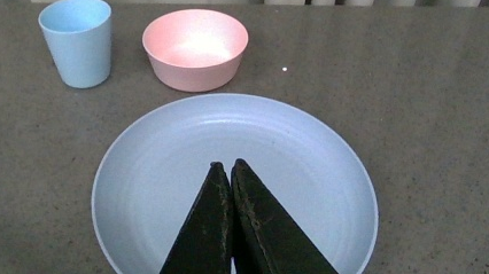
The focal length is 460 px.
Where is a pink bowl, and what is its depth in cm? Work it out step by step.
Pixel: (194, 47)
Edges: (146, 50), (243, 50)
Size in the image = 243 − 146 = 97 px
Actual size ≈ 11.2 cm
Depth = focal length × actual size ÷ size in the image = 460 × 11.2 ÷ 97 = 53.1 cm
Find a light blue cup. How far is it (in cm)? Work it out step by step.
Pixel: (64, 20)
Edges: (47, 42), (110, 42)
Size in the image = 110 − 47 = 63 px
Actual size ≈ 6.6 cm
Depth = focal length × actual size ÷ size in the image = 460 × 6.6 ÷ 63 = 48.2 cm
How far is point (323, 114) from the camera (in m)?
0.483
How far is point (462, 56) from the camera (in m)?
0.572
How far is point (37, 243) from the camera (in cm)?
36.2
